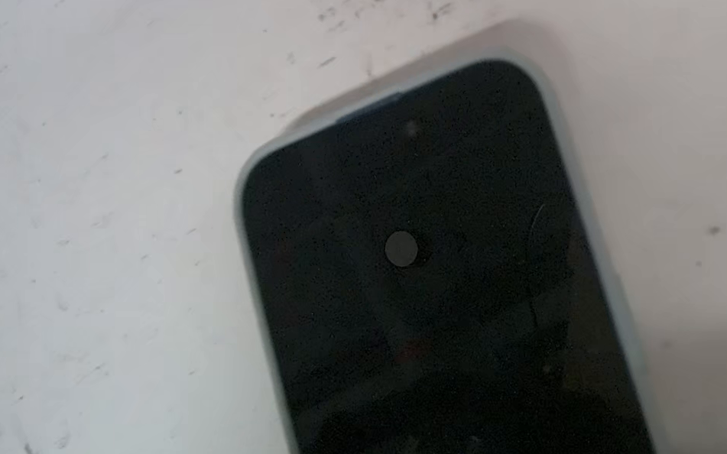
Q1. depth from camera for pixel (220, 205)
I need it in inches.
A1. About 5.6 in

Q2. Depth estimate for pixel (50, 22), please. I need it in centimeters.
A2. About 17.0 cm

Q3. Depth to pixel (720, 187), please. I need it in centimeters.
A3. About 8.7 cm

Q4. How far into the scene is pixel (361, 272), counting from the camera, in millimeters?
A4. About 114 mm

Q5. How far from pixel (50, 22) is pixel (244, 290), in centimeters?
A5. About 9.3 cm

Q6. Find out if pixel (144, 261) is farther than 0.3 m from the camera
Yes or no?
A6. No

